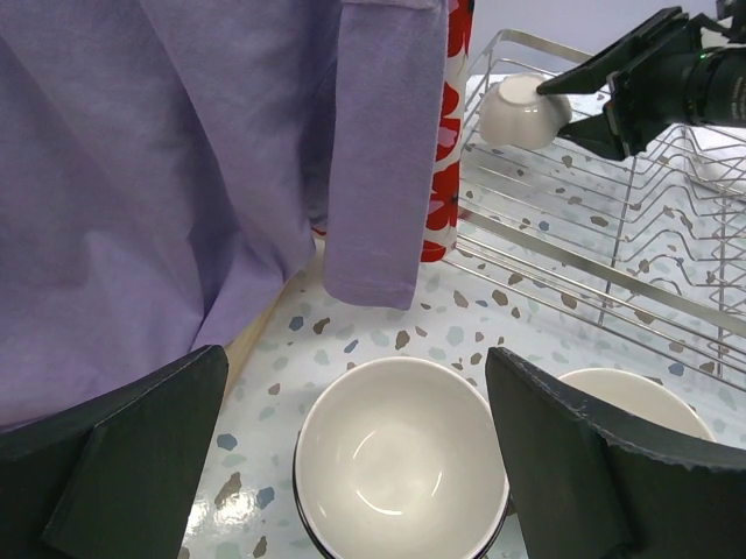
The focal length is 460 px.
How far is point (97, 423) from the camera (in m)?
0.08
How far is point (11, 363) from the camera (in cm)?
29.1
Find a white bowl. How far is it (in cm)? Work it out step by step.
Pixel: (519, 117)
Opposite edges: (479, 111), (571, 111)
Apparent size = 571 - 479 = 92 px
Physical size ~ 9.5 cm
Distance from the camera = focal length * physical size / apparent size = 460 * 9.5 / 92 = 47.5 cm
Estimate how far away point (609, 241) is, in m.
0.51
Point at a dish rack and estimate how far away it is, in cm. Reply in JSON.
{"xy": [631, 247], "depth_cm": 50.4}
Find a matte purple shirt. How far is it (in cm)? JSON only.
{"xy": [180, 134], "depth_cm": 24.0}
